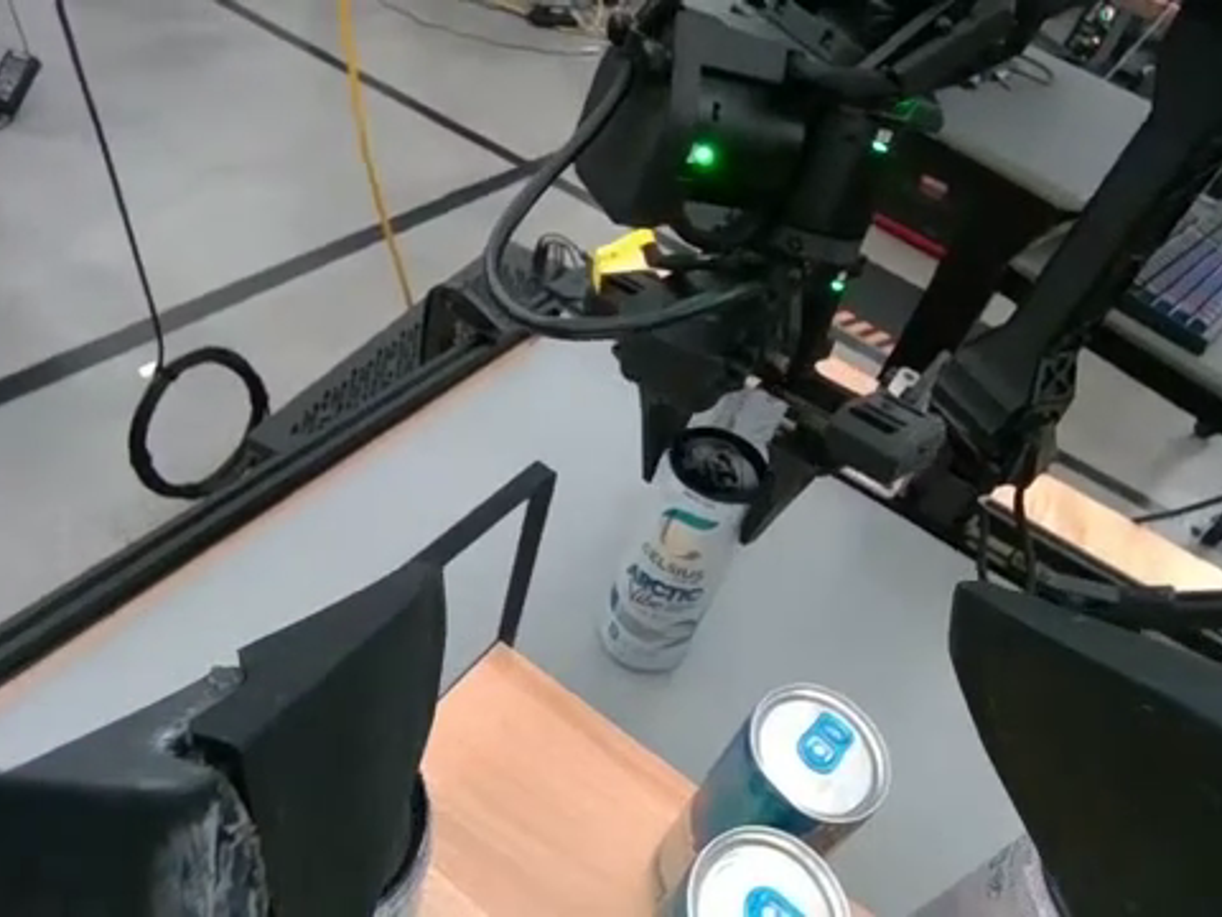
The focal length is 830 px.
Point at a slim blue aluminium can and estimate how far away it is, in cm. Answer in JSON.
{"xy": [800, 775], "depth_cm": 28.6}
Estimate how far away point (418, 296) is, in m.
2.140
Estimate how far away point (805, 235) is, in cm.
32.2
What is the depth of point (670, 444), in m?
0.423
